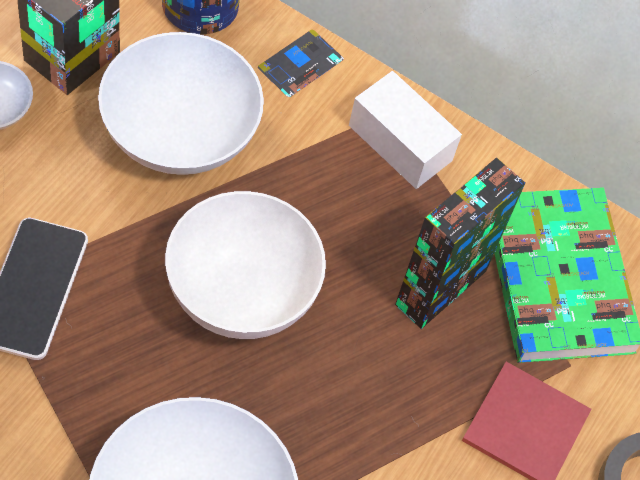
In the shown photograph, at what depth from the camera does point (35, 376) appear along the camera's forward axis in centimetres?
144.0

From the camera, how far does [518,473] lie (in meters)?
1.447

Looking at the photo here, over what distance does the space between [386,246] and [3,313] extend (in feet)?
1.314

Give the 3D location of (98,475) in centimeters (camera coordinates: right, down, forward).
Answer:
(-20.2, 21.4, 134.1)

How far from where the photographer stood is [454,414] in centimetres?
146.7

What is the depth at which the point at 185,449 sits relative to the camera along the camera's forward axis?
140.2 centimetres

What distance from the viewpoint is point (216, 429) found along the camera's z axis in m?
1.397

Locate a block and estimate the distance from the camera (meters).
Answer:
[404,129], 1.564 meters

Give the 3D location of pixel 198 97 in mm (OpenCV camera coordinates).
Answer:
(-133, -156, 1615)

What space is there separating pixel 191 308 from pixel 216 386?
0.292ft

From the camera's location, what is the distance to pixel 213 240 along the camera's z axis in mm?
1512

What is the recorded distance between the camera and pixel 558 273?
1.531 meters

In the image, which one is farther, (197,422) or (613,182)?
(613,182)

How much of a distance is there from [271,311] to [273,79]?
293 mm

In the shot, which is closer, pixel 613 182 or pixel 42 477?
pixel 42 477

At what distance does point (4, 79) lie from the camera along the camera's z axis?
62.78 inches

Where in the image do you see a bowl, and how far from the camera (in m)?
[180,102], 1.611 m

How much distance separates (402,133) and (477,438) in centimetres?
33.5
